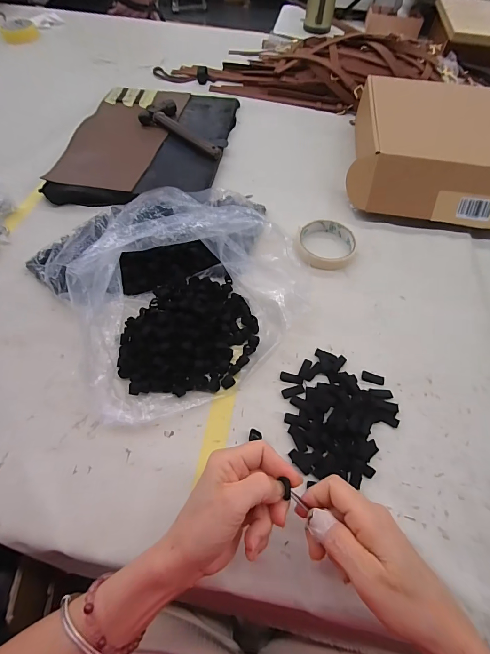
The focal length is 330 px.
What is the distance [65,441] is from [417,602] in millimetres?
319

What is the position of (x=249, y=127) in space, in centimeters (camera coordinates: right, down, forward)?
(1.0, -40.6, 66.3)

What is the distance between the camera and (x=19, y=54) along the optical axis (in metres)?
0.788

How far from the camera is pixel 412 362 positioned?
0.394 m

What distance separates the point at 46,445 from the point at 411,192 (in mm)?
586

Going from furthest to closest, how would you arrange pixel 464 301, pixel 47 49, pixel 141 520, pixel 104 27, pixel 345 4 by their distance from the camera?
pixel 345 4 > pixel 104 27 > pixel 47 49 > pixel 464 301 > pixel 141 520

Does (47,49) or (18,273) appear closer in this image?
(18,273)

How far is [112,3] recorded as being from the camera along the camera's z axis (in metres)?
1.215

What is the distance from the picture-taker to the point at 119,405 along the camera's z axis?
0.332 meters

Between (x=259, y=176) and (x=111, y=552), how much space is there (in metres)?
0.572

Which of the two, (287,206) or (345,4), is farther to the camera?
(345,4)

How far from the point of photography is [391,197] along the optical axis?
50.7 centimetres

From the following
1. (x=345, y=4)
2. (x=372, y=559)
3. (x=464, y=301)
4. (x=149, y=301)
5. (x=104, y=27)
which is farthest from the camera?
(x=345, y=4)

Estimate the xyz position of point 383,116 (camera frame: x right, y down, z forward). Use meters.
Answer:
(0.290, -0.441, 0.683)

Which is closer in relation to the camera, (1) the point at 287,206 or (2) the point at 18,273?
(2) the point at 18,273

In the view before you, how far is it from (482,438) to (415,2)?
1.324m

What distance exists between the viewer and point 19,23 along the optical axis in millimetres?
871

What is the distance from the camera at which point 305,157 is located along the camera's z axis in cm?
62.3

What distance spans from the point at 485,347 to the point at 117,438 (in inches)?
17.72

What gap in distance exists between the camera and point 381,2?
1067mm

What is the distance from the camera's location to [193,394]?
0.357 m

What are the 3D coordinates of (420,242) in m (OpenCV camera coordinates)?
(0.270, -0.130, 0.499)

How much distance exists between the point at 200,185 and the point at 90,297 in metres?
0.322
